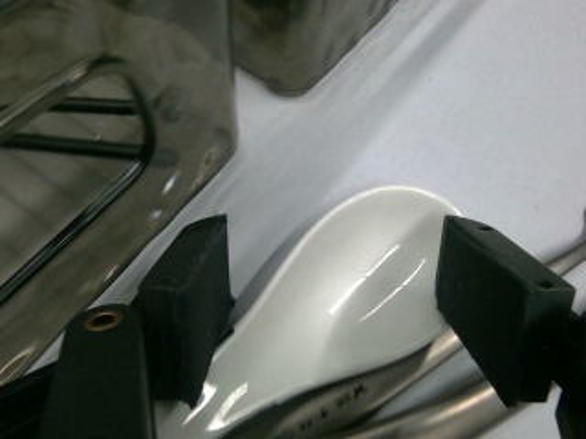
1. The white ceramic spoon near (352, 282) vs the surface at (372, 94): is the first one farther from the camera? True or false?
False
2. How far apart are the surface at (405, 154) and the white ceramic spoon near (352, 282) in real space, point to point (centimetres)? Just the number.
6.1
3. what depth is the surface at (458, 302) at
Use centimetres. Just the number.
8.4
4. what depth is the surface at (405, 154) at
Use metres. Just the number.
0.139
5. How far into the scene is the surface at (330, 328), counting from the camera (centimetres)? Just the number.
9.4
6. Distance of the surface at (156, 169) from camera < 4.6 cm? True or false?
False
